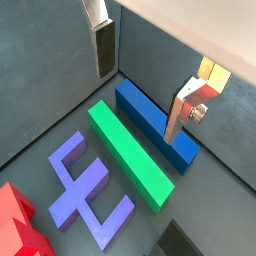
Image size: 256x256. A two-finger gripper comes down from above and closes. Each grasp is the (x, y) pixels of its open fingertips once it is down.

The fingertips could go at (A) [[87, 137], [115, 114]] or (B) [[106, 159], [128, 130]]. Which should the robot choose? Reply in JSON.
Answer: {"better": "B", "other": "off_balance"}

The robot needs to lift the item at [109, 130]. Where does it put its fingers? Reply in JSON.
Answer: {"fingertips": [[109, 170], [140, 139]]}

